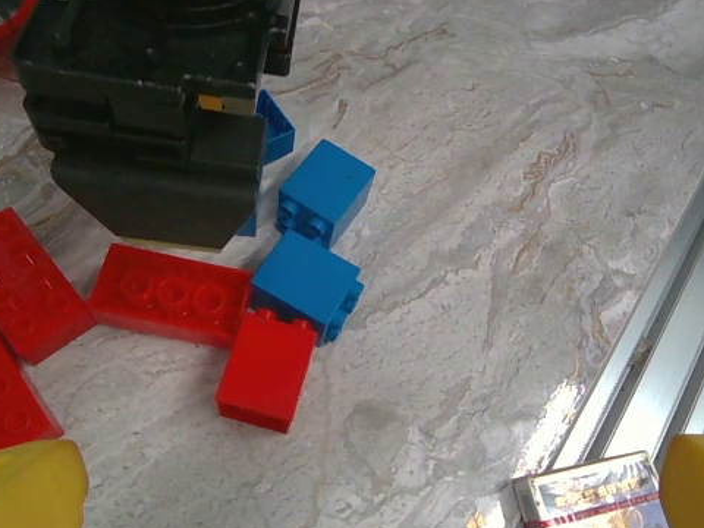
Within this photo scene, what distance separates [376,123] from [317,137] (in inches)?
1.44

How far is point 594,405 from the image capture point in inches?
11.11

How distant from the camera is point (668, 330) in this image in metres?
0.308

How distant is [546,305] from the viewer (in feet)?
0.989

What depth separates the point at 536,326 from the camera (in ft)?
0.969

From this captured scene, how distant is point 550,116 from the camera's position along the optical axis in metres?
0.360

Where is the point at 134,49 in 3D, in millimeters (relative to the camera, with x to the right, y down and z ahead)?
(-56, -55, 148)

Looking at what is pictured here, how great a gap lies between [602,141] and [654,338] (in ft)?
0.422

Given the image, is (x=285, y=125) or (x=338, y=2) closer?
(x=285, y=125)

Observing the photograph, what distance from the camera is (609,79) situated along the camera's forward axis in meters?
0.383

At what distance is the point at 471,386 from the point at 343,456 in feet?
0.229

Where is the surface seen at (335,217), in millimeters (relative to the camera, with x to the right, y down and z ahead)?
(-8, -21, 268)

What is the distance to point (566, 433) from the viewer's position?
0.897 feet

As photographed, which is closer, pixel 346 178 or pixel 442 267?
pixel 346 178

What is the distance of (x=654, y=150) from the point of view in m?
0.362

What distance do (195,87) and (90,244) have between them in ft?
0.523

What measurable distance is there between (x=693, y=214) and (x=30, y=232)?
36.4 centimetres

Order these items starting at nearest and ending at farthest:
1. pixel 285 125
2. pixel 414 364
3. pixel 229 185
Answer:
pixel 229 185 → pixel 414 364 → pixel 285 125

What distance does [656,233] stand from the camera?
1.094 feet

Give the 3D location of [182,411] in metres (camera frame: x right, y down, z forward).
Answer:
(-0.073, 0.064, 0.251)

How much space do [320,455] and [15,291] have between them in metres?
0.147

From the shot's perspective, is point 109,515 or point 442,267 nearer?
point 109,515

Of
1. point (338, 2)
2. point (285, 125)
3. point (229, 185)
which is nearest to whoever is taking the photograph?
point (229, 185)
